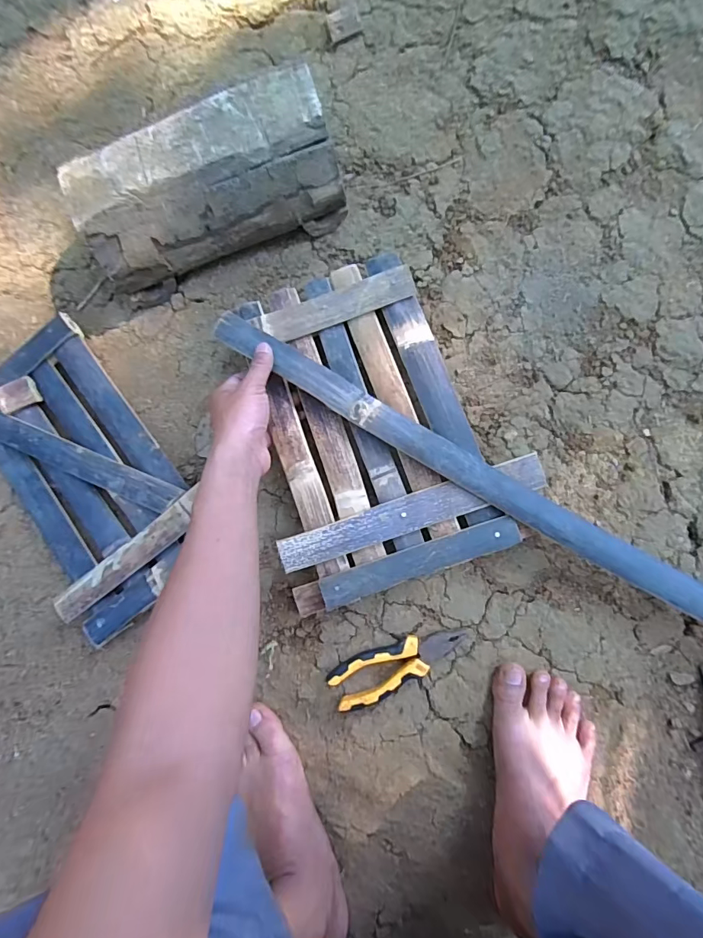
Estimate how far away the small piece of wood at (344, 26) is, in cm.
56.7
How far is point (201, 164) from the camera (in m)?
0.450
